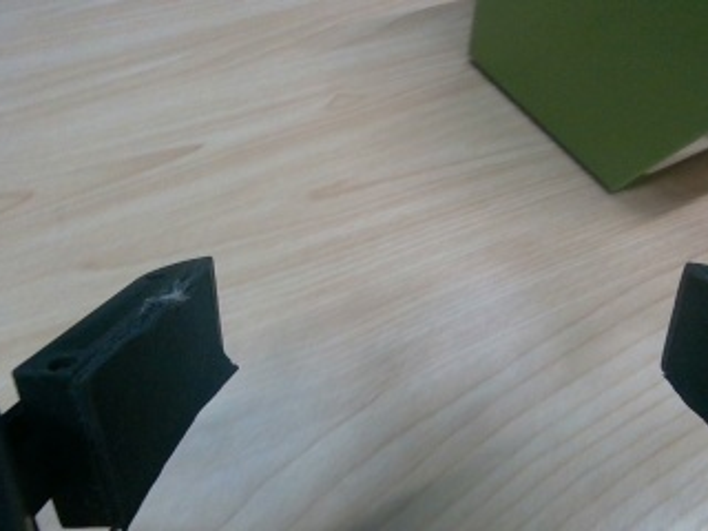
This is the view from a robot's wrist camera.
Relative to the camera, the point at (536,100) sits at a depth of 9 inches.
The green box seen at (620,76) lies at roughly 7 inches from the camera.
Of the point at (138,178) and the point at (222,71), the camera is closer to the point at (138,178).
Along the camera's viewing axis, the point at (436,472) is 5 inches out.
